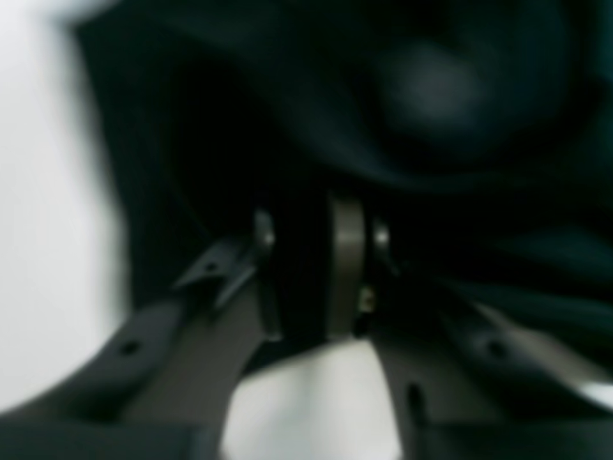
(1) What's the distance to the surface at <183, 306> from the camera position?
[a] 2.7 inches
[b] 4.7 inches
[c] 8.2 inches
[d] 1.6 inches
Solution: a
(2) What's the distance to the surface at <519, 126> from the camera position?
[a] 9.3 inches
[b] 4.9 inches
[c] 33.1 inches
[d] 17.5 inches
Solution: b
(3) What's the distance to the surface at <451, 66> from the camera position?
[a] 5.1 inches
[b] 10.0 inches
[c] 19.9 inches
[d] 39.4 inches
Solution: a
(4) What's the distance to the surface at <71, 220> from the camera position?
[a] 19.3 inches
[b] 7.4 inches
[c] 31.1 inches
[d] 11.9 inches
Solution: b
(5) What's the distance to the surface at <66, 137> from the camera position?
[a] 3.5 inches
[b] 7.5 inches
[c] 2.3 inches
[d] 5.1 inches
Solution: b
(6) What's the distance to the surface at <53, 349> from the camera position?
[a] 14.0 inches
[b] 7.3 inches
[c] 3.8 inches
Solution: b
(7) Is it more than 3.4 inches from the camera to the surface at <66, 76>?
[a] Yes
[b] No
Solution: a
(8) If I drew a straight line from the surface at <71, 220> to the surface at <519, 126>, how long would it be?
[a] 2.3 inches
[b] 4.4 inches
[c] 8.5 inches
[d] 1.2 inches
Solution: c
